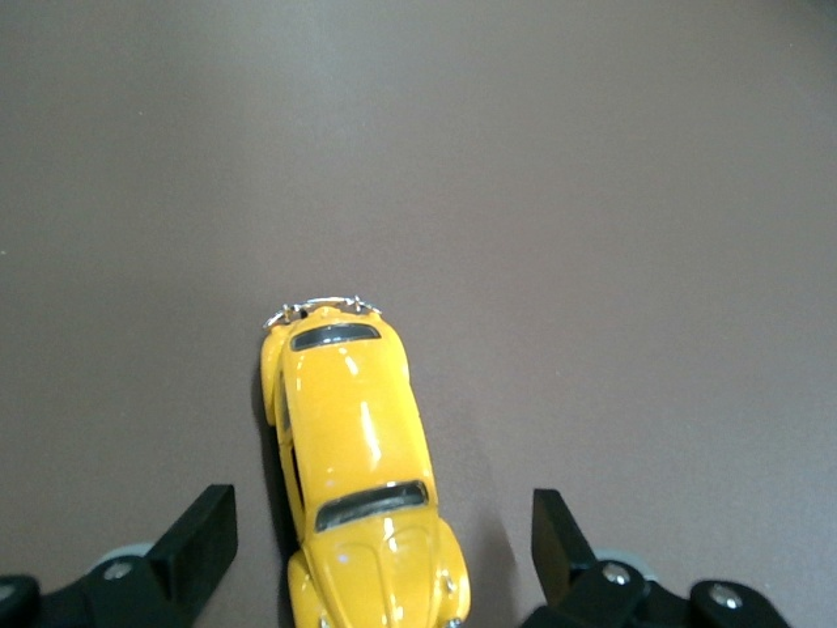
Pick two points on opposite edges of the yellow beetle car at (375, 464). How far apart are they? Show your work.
True size ≈ 4.1 cm
Endpoints: (285, 476), (430, 457)
Size in pixels = sqrt((430 - 285)^2 + (476 - 457)^2) = 146 px
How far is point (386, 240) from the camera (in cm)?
21.1
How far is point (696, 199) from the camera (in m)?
0.27
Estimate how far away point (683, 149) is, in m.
0.29
